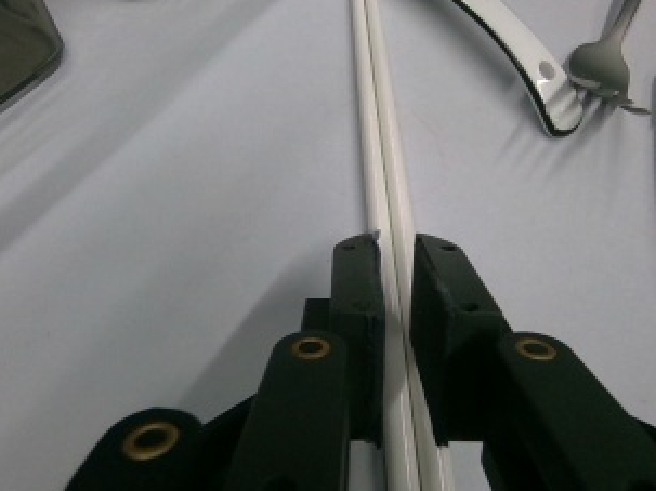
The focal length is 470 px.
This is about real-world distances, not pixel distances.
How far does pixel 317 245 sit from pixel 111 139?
0.213 feet

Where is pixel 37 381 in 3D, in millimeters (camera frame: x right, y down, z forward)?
(-65, 30, 108)

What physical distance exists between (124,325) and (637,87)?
0.188 m

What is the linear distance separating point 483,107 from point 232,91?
0.081 meters

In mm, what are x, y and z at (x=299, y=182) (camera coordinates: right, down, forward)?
(-8, -18, 135)

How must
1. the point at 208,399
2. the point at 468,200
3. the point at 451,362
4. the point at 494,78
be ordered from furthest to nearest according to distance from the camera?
the point at 494,78 > the point at 468,200 > the point at 208,399 > the point at 451,362

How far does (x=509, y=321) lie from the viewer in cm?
12.2

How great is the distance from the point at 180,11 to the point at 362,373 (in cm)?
13.6

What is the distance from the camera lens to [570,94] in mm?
151

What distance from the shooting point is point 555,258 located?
0.439ft

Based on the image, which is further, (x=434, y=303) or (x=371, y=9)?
(x=371, y=9)

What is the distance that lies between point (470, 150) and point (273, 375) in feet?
0.355

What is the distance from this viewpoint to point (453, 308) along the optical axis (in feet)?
0.247

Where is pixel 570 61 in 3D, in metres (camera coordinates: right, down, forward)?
(0.087, -0.066, 0.163)

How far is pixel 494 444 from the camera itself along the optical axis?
0.228 feet

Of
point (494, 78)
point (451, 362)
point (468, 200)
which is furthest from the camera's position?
point (494, 78)

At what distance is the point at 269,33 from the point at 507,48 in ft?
0.257

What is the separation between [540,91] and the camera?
147 millimetres

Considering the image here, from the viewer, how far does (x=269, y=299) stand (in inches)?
4.75

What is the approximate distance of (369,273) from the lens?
8.9 cm

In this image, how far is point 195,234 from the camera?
4.95 inches

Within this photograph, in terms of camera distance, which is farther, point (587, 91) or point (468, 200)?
point (587, 91)
